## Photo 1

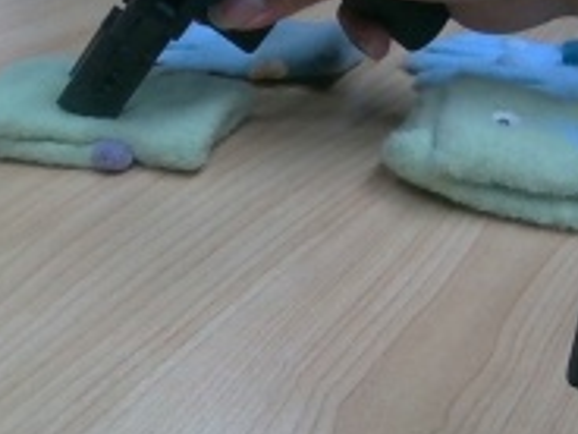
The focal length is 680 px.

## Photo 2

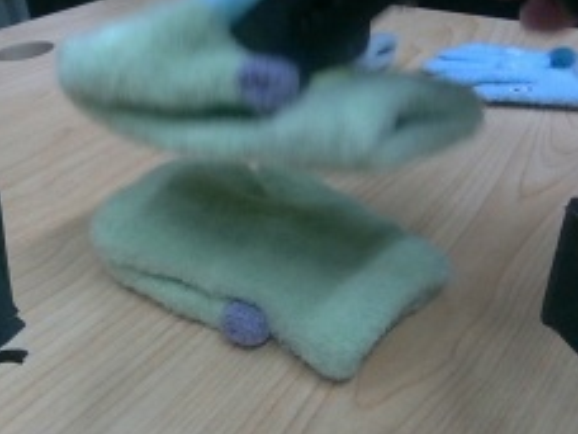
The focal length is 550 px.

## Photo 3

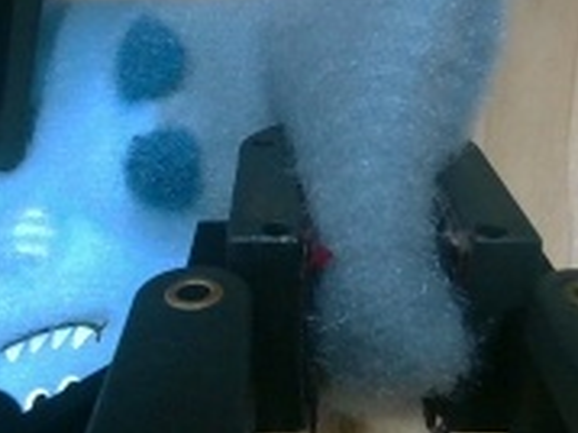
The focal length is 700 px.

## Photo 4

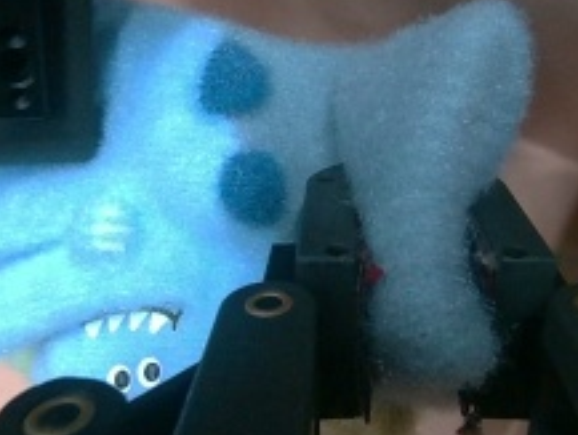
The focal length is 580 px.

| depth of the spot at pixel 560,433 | 6.7 cm |
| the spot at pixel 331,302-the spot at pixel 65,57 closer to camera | the spot at pixel 331,302 |
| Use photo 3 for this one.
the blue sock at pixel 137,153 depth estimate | 10.5 cm |
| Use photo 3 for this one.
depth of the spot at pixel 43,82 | 11.6 cm |
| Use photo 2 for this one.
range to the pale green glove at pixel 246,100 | 14.1 cm |
